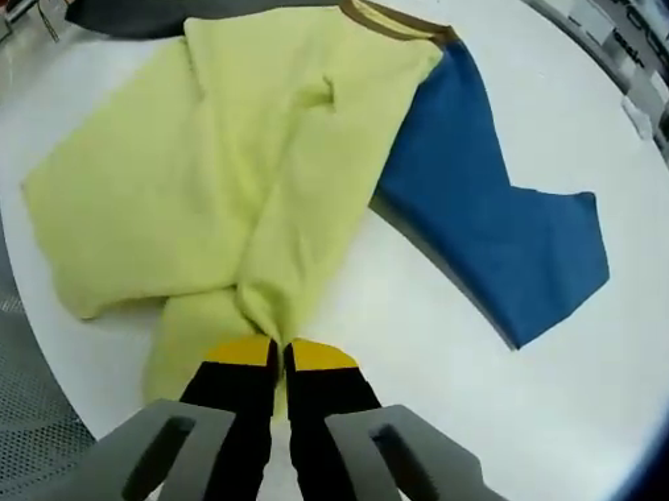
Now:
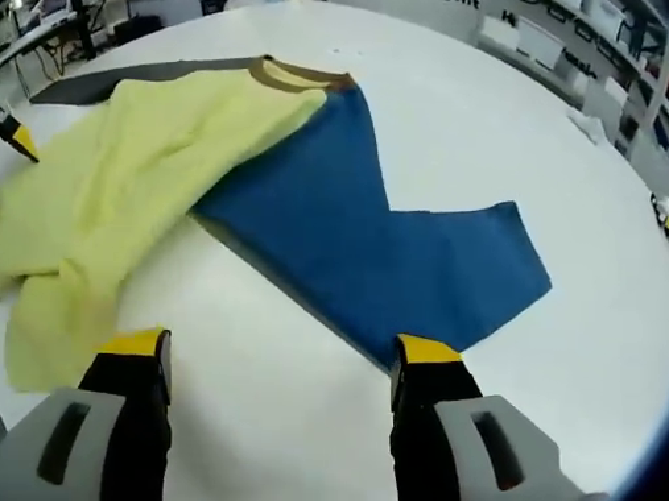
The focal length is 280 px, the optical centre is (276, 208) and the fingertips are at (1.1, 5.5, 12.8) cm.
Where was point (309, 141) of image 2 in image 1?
[434, 103]
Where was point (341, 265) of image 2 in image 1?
[481, 240]
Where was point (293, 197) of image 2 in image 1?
[434, 164]
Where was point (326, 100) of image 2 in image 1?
[441, 56]
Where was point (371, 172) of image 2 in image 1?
[490, 142]
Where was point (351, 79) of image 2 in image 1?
[454, 34]
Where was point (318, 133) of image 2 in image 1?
[438, 94]
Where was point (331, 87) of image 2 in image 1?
[436, 40]
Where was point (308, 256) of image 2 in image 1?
[456, 230]
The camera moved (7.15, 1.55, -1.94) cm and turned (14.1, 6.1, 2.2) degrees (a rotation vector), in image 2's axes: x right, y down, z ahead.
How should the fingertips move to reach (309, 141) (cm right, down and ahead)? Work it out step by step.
Match in image 1: (434, 103)
Lens distortion: too large to triangulate
Depth by eye ≈ 22.7 cm
Right of the camera ≈ 2.7 cm
Down from the camera ≈ -5.6 cm
Offset = (right, down, depth) - fingertips = (2.7, -5.6, 22.7) - (1.1, 5.5, 12.8) = (1.6, -11.1, 9.9) cm
Would the fingertips close on that exact spot? no
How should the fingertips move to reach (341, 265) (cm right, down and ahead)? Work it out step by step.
Match in image 1: (481, 240)
Lens distortion: too large to triangulate
Depth by eye ≈ 15.9 cm
Right of the camera ≈ 3.8 cm
Down from the camera ≈ 3.4 cm
Offset = (right, down, depth) - fingertips = (3.8, 3.4, 15.9) - (1.1, 5.5, 12.8) = (2.7, -2.1, 3.1) cm
Would the fingertips close on that exact spot? no
